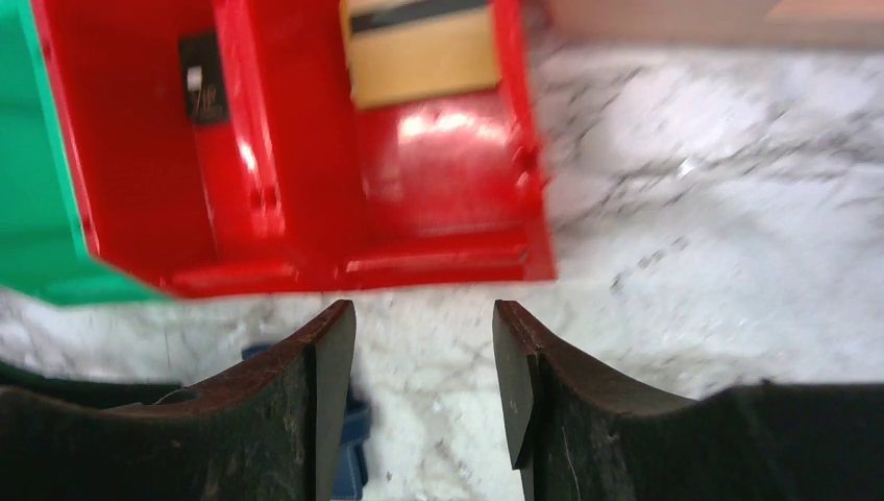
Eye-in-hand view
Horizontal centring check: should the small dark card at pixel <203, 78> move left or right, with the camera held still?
right
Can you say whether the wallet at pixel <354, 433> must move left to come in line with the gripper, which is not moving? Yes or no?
no
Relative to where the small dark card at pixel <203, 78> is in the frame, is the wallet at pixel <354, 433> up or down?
down
